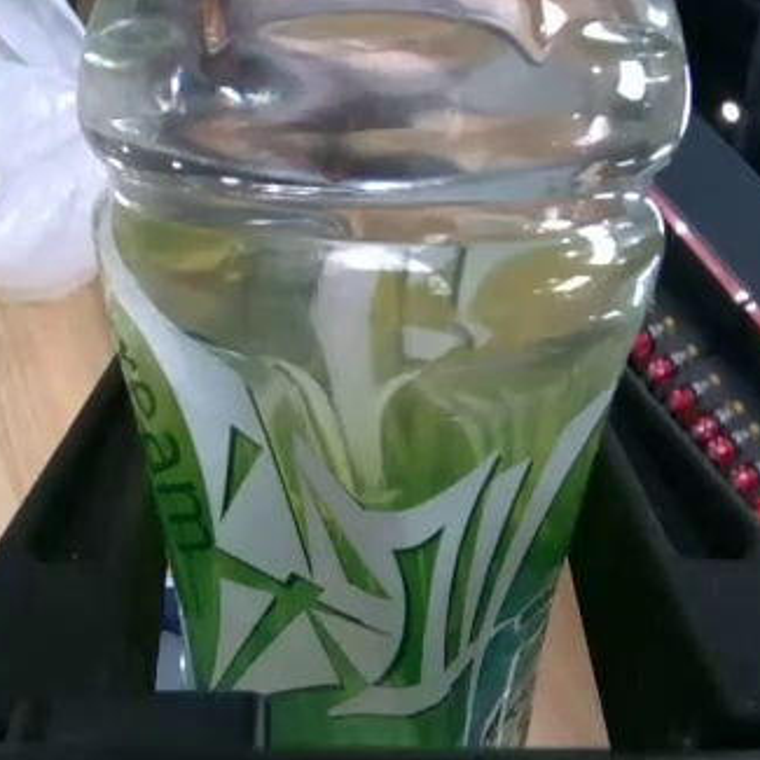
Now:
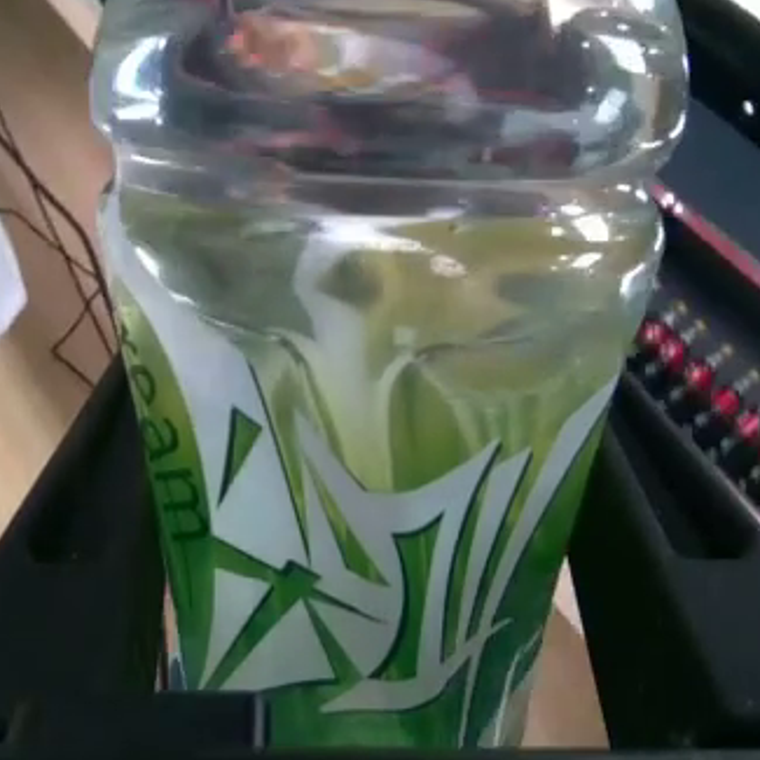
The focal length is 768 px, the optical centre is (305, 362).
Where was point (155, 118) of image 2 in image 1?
moved
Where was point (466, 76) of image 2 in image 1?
moved
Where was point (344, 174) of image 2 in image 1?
moved
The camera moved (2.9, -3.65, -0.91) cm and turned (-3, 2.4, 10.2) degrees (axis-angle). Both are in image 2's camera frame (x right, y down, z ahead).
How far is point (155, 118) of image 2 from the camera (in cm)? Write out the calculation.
In image 1: it moved, so can't triangulate
Estimated depth ≈ 7.9 cm
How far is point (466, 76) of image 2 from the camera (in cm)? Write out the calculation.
In image 1: it moved, so can't triangulate
Estimated depth ≈ 7.3 cm
